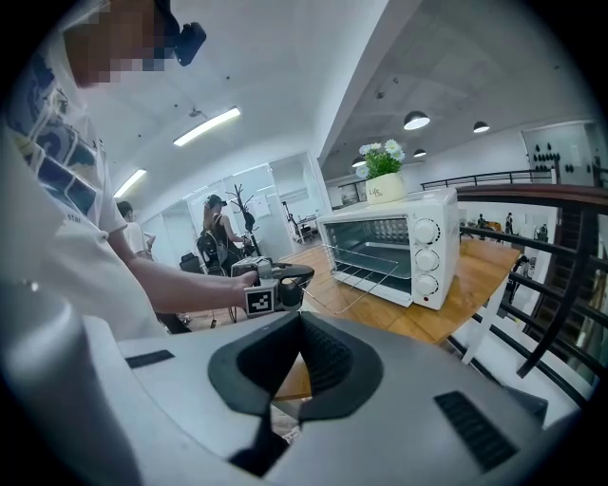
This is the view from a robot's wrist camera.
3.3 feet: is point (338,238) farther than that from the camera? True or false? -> false
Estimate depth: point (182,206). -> roughly 9.8 feet
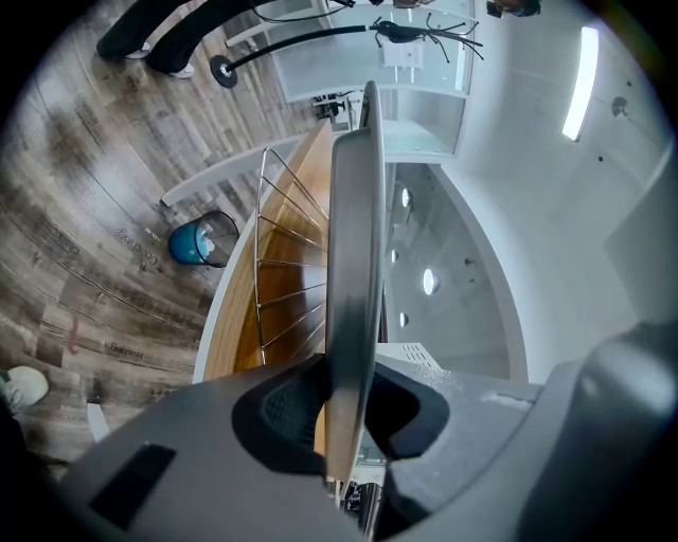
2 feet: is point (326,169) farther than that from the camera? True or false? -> false
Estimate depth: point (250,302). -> roughly 0.3 feet
